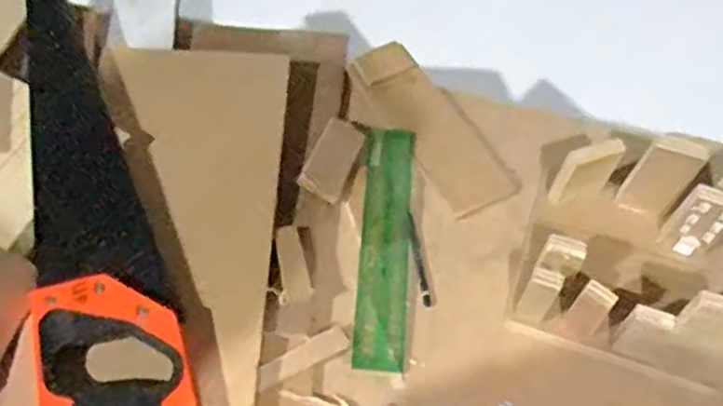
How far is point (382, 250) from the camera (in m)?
0.67
